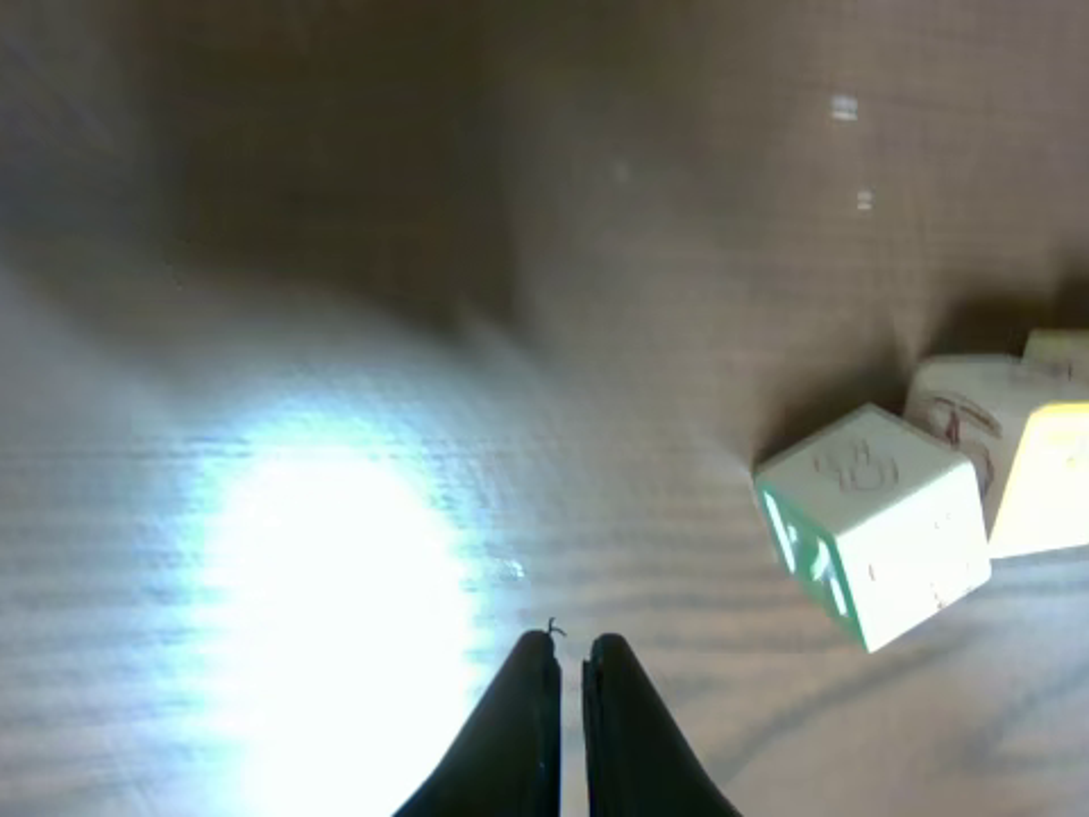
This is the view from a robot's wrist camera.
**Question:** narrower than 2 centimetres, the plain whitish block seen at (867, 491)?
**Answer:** No.

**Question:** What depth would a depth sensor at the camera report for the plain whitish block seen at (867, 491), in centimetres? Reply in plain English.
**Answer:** Roughly 13.6 centimetres.

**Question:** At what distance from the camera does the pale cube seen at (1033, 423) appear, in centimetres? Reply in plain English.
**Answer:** I'd say 13.3 centimetres.

